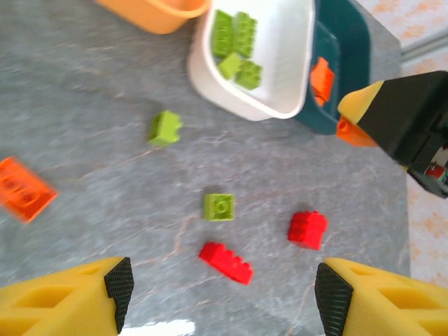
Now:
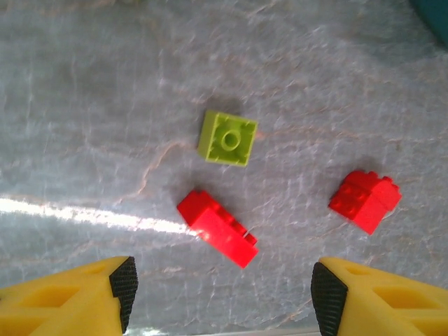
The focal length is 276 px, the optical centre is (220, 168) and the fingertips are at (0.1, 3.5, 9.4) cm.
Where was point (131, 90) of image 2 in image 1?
[164, 192]
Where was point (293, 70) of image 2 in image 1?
[243, 163]
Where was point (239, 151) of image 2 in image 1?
[226, 213]
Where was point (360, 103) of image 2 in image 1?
[284, 172]
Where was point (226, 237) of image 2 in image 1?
[232, 270]
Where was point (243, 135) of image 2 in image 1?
[227, 203]
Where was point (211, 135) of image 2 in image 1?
[209, 207]
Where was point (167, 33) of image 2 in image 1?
[177, 159]
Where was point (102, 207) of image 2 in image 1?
[156, 264]
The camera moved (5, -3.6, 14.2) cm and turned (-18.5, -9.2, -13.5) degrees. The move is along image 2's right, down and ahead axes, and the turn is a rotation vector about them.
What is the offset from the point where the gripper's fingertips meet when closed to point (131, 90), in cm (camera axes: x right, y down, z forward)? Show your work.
Same point in image 1: (164, 192)
Lens distortion: small
With the camera's turn undone = (164, 192) rotated by (18.5, 9.2, 13.5) degrees = (215, 94)
Parallax in x = 215 - 131 = 84 px
Pixels from centre = 215 - 220 = -5 px
Depth = (focal length * move right - pixels from centre * move ahead) / parallax = (276 * 5 - (-5) * 14.2) / 84 = (1380 - (-71)) / 84 = 1451 / 84 = 17.3 cm
Right of the camera = (x - centre x) * depth / focal length = (131 - 220) * 17.3 / 276 = -5.6 cm
Down from the camera = (y - centre y) * depth / focal length = (90 - 168) * 17.3 / 276 = -4.9 cm
Offset = (right, down, depth) - fingertips = (-5.6, -4.9, 17.3) - (0.1, 3.5, 9.4) = (-5.7, -8.4, 7.9) cm
Between the fingers? no
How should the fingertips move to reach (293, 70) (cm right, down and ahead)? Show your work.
Same point in image 1: (243, 163)
Lens distortion: small
With the camera's turn undone = (243, 163) rotated by (18.5, 9.2, 13.5) degrees = (303, 81)
Parallax in y = 81 - 70 = 11 px
Pixels from centre = 81 - 168 = -87 px
Depth = (focal length * move down - pixels from centre * move ahead) / parallax = (276 * (-3.6) - (-87) * 14.2) / 11 = (-993.6 - (-1235.4)) / 11 = 241.8 / 11 = 22.0 cm
Right of the camera = (x - centre x) * depth / focal length = (293 - 220) * 22.0 / 276 = 5.8 cm
Down from the camera = (y - centre y) * depth / focal length = (70 - 168) * 22.0 / 276 = -7.8 cm
Offset = (right, down, depth) - fingertips = (5.8, -7.8, 22.0) - (0.1, 3.5, 9.4) = (5.7, -11.3, 12.6) cm
Between the fingers? no
